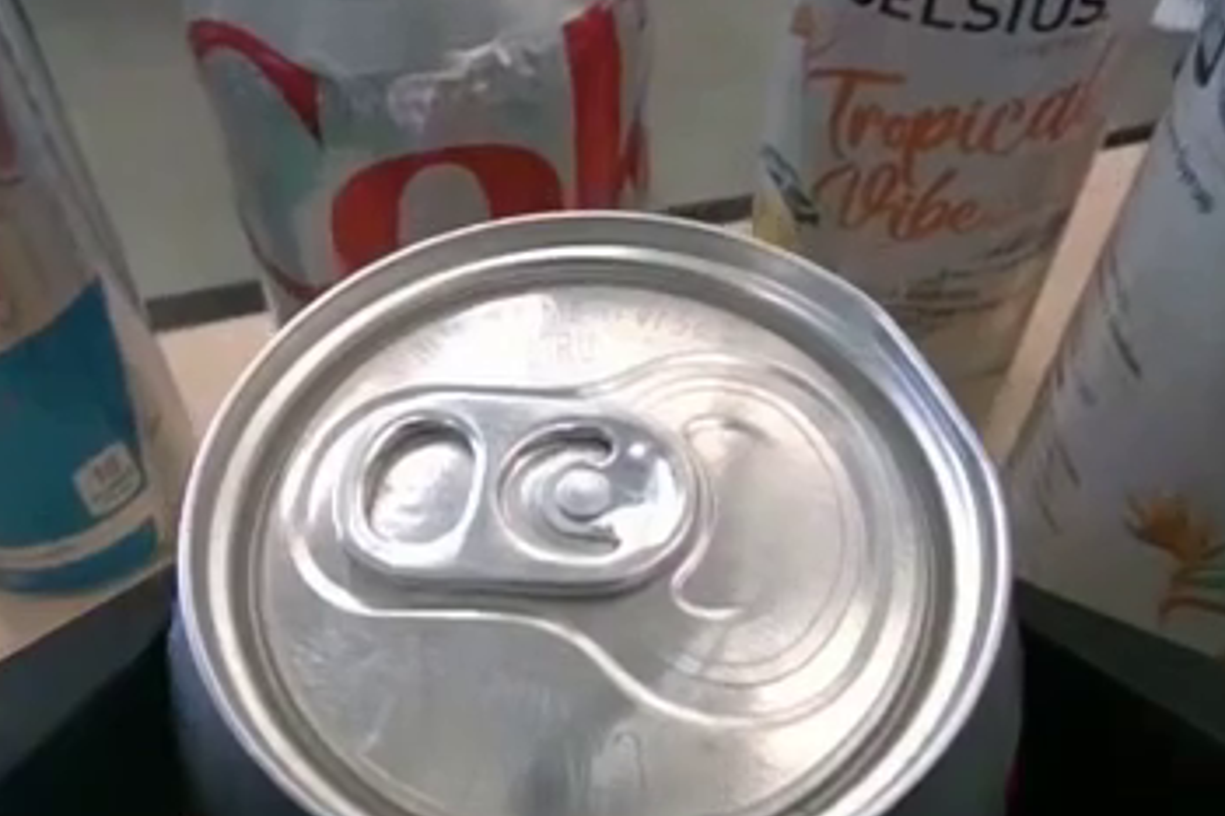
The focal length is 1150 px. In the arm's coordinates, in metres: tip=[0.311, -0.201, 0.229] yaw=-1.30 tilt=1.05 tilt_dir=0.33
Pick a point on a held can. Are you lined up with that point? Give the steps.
Held can: at (589, 597)
Where the gripper would land if it went straight down: (607, 627)
Error right in the picture ≈ -0.001 m
Error up in the picture ≈ -0.014 m (measured parallel to the ground, though from here the point appears above the landing spot)
Picture right, in the arm's axes = (cos(yaw), sin(yaw)) = (cos(-1.30), sin(-1.30)) = (0.267, -0.964)
Picture up, in the arm's axes = (-sin(yaw), cos(yaw)) = (0.964, 0.267)
Move = error right · picture right + error up · picture up = -0.001 · (0.267, -0.964) + (-0.014) · (0.964, 0.267) = (-0.014, -0.003) m
New position = tip + move = (0.311, -0.201) + (-0.014, -0.003) = (0.297, -0.204) m
Distance to move = √((-0.014)² + (-0.003)²) = 0.014 m
Lined up (within 0.02 m)? 0.014 < 0.02, so yes
